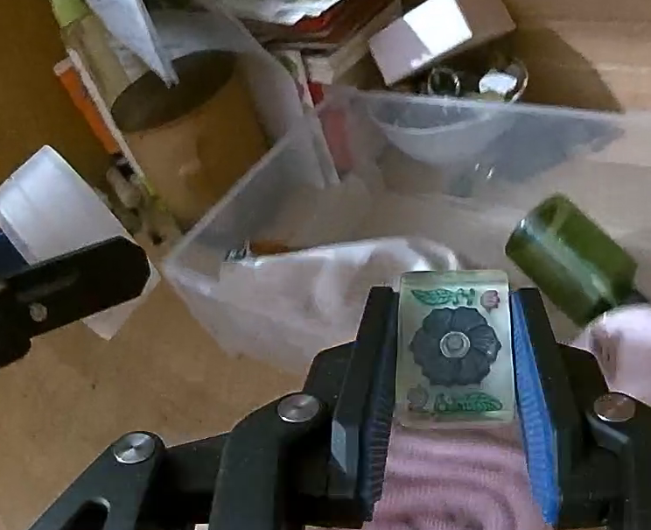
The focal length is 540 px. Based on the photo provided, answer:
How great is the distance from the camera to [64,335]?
37.9 cm

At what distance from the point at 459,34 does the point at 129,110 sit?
21.5 centimetres

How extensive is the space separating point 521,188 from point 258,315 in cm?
17.3

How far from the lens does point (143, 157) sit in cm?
33.2

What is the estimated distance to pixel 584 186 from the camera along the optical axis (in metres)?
0.271

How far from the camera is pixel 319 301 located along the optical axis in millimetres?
218

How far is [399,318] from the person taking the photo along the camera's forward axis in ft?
0.376

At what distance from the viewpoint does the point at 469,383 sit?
10.8cm

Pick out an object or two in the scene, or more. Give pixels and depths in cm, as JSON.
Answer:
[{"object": "dark flower", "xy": [455, 349], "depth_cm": 11.0}, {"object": "dark green bottle", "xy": [570, 261], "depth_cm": 22.1}]

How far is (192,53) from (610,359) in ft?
1.086

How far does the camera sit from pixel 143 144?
0.323 m

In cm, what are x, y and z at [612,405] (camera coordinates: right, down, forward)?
(4.3, 2.3, 7.3)

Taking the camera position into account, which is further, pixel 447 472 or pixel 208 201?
pixel 208 201

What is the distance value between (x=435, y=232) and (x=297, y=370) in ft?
0.397

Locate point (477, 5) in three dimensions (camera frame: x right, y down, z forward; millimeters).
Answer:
(90, -159, 297)

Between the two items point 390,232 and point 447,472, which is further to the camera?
point 390,232

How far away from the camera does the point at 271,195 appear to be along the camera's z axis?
302 mm

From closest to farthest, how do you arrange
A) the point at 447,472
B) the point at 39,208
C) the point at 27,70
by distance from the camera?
the point at 39,208 → the point at 447,472 → the point at 27,70
